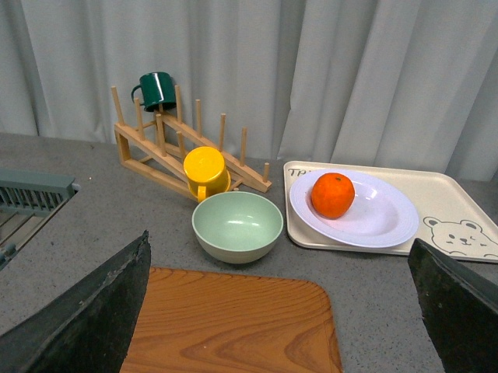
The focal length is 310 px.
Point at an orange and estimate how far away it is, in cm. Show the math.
Location: (332, 192)
Opposite edges: (322, 214), (342, 174)
Apparent span = √((342 - 322)² + (214 - 174)²) = 45 px
Actual span ≈ 7.7 cm
Depth = focal length × actual span / apparent span = 310 × 7.7 / 45 = 53.0 cm
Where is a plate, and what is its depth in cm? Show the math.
Location: (381, 219)
Opposite edges: (290, 188), (417, 227)
Apparent span = √((417 - 290)² + (227 - 188)²) = 133 px
Actual span ≈ 22.9 cm
Depth = focal length × actual span / apparent span = 310 × 22.9 / 133 = 53.4 cm
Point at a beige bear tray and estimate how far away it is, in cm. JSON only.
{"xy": [454, 224], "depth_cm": 58.2}
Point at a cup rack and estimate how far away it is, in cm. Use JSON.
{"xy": [168, 155], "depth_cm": 59.9}
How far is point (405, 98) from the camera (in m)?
0.649
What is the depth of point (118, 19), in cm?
61.9
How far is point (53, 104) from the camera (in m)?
0.731
